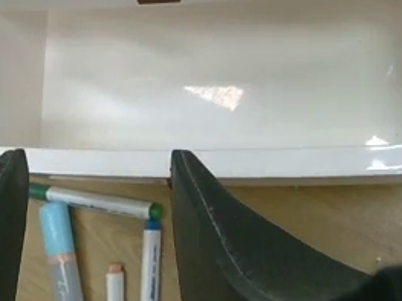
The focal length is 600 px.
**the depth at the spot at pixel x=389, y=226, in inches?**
16.7in

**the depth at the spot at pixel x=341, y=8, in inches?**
14.2in

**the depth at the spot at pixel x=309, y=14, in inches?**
14.4in

